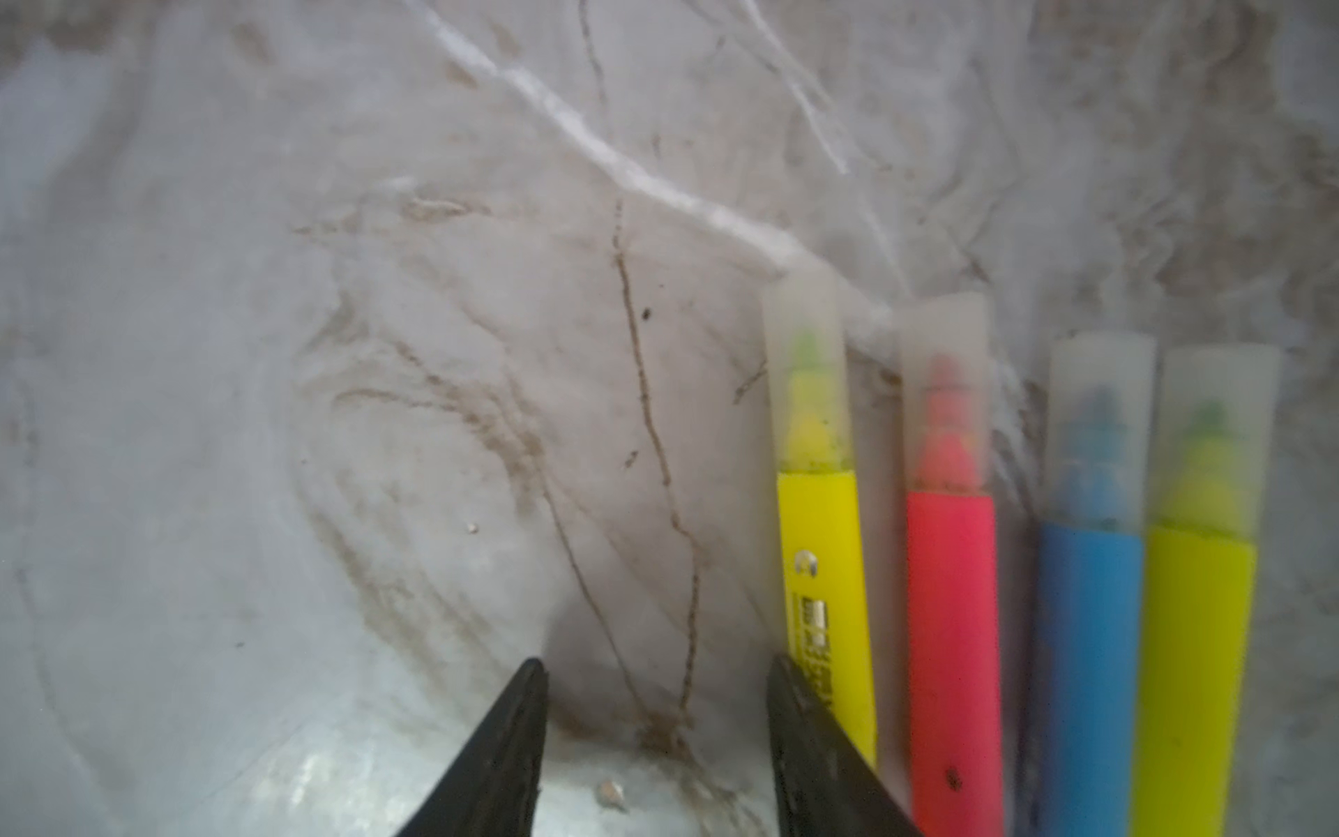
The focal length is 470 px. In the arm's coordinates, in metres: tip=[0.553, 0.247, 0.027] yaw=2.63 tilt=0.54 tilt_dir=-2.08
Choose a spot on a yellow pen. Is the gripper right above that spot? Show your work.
Yellow pen: at (825, 524)
Spot straight below the gripper: (653, 672)
Offset right in the image: about 0.032 m
Offset up in the image: about 0.031 m
Image right, in the arm's axes = (cos(yaw), sin(yaw)) = (cos(2.63), sin(2.63)) = (-0.872, 0.490)
Image up, in the arm's axes = (-sin(yaw), cos(yaw)) = (-0.490, -0.872)
Move = offset right * image right + offset up * image up = 0.032 * (-0.872, 0.490) + 0.031 * (-0.490, -0.872) = (-0.043, -0.011) m
Goal = tip + move = (0.553, 0.247) + (-0.043, -0.011) = (0.510, 0.236) m
Length of the move = sqrt((-0.043)^2 + (-0.011)^2) = 0.044 m
Lined up (within 0.02 m)? 0.044 >= 0.02, so no
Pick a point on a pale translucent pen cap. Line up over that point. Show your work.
Pale translucent pen cap: at (946, 326)
Spot straight below the gripper: (653, 672)
Offset right in the image: about 0.064 m
Offset up in the image: about 0.068 m
Image right, in the arm's axes = (cos(yaw), sin(yaw)) = (cos(2.63), sin(2.63)) = (-0.872, 0.490)
Image up, in the arm's axes = (-sin(yaw), cos(yaw)) = (-0.490, -0.872)
Move = offset right * image right + offset up * image up = 0.064 * (-0.872, 0.490) + 0.068 * (-0.490, -0.872) = (-0.089, -0.028) m
Goal = tip + move = (0.553, 0.247) + (-0.089, -0.028) = (0.464, 0.219) m
Length of the move = sqrt((-0.089)^2 + (-0.028)^2) = 0.093 m
Lined up already (within 0.02 m)? 0.093 >= 0.02, so no
